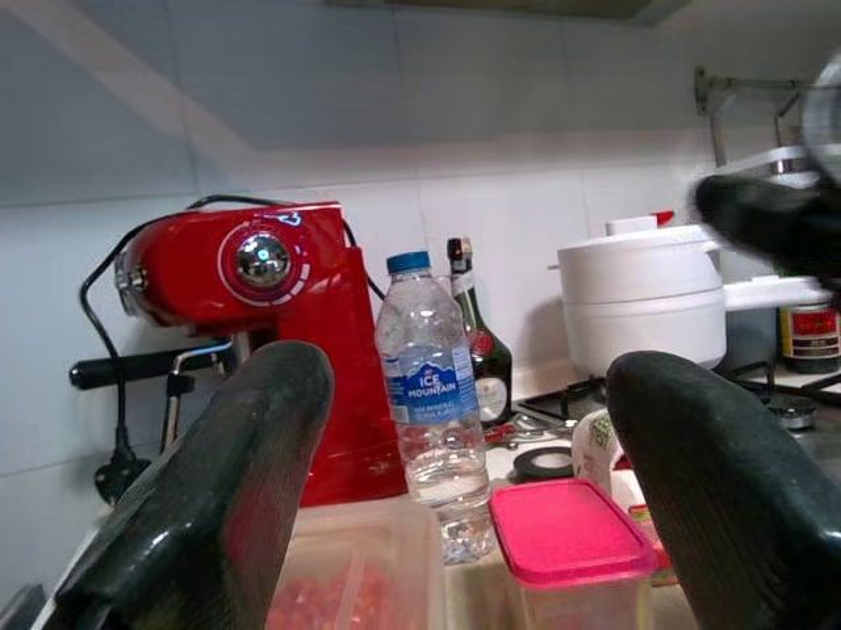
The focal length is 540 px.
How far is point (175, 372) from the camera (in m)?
0.47
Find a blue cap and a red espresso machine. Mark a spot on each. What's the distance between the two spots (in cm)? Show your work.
Blue cap: at (409, 263), depth ≈ 36.7 cm
Red espresso machine: at (327, 309), depth ≈ 48.0 cm
Gap in the image plane ≈ 8.2 cm
Depth gap = 48.0 - 36.7 = 11.3 cm
Distance = √(gap in the image plane² + depth gap²) = √(8.2² + 11.3²) = 14.0 cm
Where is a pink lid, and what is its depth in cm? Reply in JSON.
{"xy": [572, 536], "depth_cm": 25.2}
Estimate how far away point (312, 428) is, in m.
0.09
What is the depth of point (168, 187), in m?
0.61
